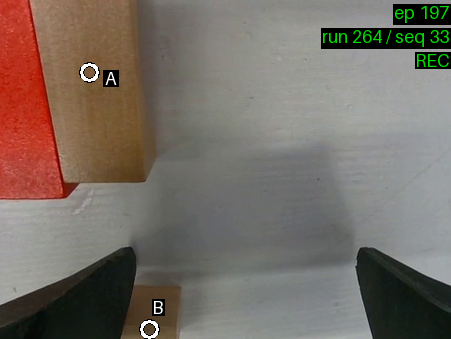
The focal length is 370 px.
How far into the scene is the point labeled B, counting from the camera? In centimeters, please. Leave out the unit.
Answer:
13.9
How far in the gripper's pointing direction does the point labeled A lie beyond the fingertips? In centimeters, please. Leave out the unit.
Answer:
0.8
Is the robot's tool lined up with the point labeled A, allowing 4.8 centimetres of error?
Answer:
no
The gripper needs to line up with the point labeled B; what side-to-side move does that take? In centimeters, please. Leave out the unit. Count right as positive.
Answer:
-3.7
